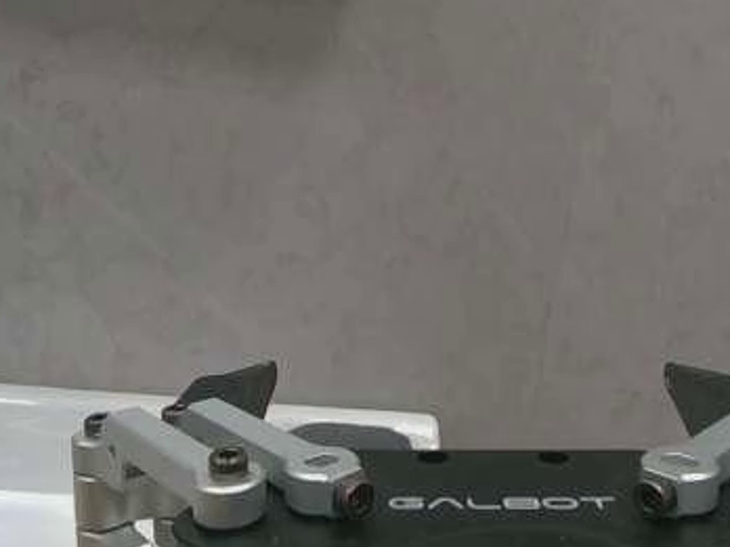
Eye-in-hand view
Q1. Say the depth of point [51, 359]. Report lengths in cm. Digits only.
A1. 60.0

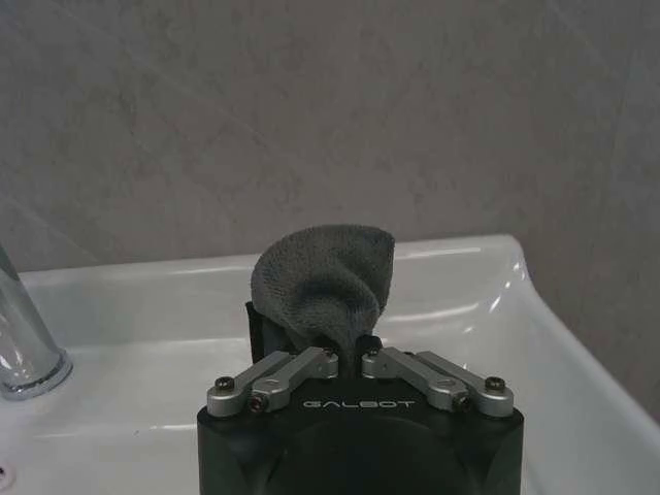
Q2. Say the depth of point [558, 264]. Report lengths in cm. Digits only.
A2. 34.7

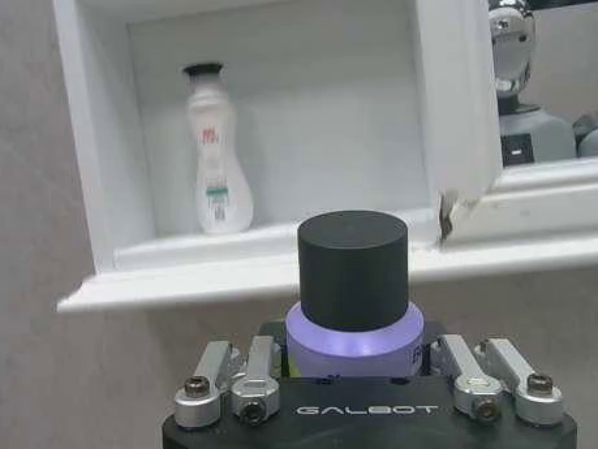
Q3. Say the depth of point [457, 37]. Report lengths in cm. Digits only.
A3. 38.9

